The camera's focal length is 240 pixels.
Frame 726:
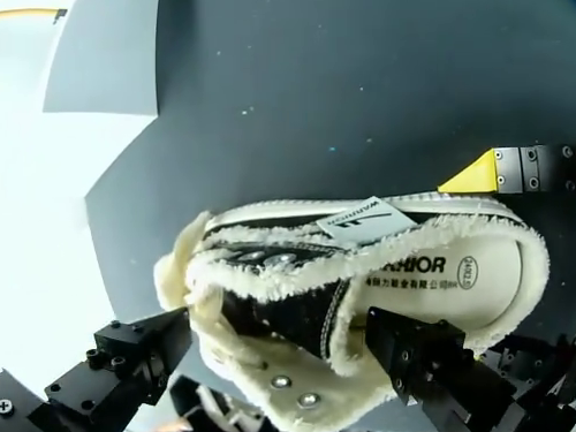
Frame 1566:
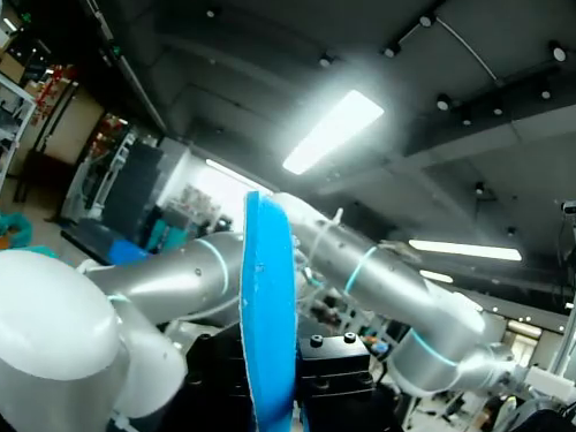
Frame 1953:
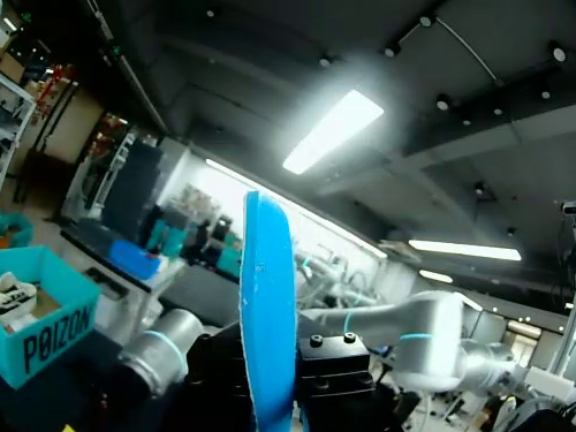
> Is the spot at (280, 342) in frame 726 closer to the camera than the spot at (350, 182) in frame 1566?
Yes.
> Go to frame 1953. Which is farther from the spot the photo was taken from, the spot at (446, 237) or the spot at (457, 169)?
The spot at (446, 237).
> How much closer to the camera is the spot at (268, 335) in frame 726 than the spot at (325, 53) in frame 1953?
1843 mm.
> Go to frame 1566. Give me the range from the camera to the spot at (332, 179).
3916 mm.
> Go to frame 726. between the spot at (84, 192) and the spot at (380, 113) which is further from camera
The spot at (84, 192).
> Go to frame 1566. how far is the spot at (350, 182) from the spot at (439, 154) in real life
1645 mm.
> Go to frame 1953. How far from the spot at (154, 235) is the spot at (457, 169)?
3444 mm.
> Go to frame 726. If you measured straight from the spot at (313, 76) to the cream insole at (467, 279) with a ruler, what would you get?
159 mm.
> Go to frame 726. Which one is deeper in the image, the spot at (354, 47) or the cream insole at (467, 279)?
The spot at (354, 47).
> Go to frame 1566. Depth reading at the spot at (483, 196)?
2603 mm.
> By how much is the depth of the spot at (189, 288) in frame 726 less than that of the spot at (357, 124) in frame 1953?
1785 mm.
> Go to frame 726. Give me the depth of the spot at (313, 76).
151 mm.
